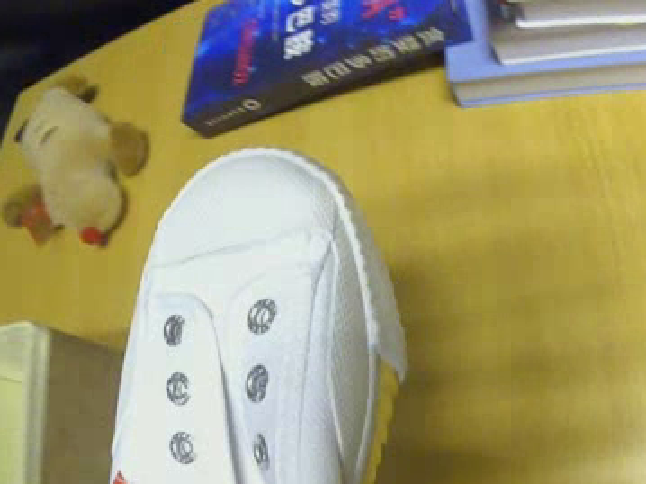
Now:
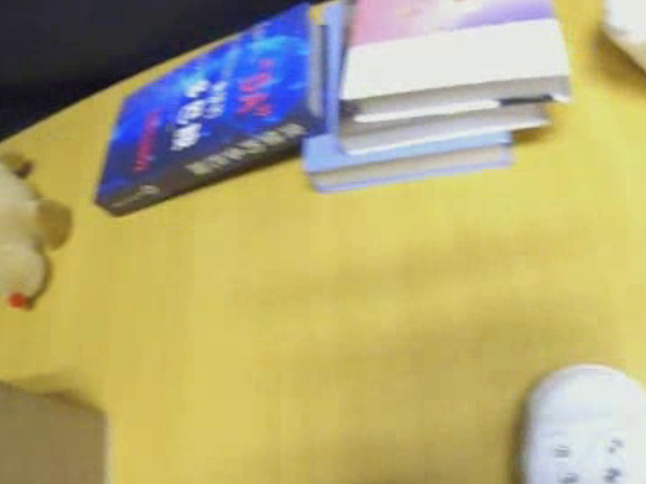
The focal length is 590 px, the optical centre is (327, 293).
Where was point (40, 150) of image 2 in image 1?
[106, 73]
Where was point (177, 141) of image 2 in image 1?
[286, 49]
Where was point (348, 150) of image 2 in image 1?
[502, 58]
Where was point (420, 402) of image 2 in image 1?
[605, 345]
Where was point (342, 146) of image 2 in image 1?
[496, 54]
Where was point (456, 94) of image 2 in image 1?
[630, 3]
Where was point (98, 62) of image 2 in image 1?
out of view
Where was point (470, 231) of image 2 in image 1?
[644, 154]
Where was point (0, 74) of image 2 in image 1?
out of view
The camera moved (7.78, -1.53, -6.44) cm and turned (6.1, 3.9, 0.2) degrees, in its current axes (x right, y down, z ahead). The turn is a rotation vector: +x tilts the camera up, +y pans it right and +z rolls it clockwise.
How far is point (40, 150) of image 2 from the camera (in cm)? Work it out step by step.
In image 1: (106, 73)
Lens distortion: too large to triangulate
Depth by eye ~ 77.4 cm
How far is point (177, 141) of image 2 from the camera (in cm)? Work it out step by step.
In image 1: (286, 49)
Lens distortion: too large to triangulate
Depth by eye ~ 53.7 cm
